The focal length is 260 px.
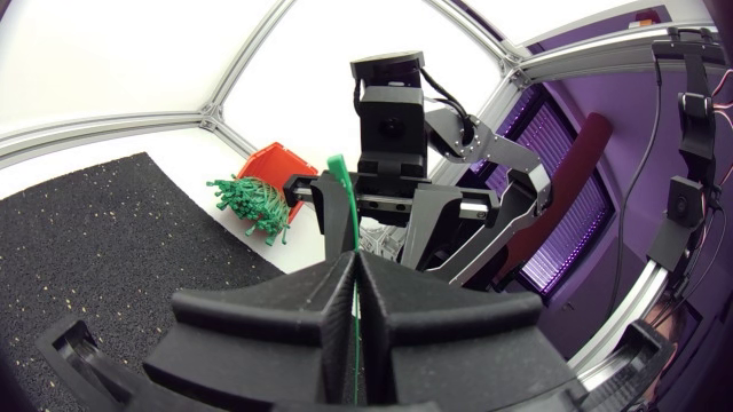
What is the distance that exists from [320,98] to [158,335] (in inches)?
28.03

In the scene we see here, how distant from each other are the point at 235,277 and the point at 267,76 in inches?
24.56

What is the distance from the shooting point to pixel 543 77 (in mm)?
564

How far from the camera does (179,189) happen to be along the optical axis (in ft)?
1.356

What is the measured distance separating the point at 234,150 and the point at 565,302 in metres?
4.087

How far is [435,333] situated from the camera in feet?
0.116

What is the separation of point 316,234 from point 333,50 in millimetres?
538

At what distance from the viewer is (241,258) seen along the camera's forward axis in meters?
0.399

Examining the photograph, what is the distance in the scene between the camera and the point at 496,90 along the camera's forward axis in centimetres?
68.3

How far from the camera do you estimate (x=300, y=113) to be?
76.0cm

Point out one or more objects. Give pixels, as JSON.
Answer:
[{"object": "tie", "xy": [338, 166]}]

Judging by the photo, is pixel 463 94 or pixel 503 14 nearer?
pixel 503 14

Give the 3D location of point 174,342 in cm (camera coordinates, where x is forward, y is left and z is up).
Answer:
(3.0, 3.1, -2.7)

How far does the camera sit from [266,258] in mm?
451

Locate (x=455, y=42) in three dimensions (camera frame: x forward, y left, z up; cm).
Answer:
(68.0, -31.1, 44.9)

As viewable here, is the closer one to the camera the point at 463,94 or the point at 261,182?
the point at 261,182

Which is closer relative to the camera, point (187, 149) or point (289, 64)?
point (187, 149)

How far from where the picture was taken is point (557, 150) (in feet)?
7.447
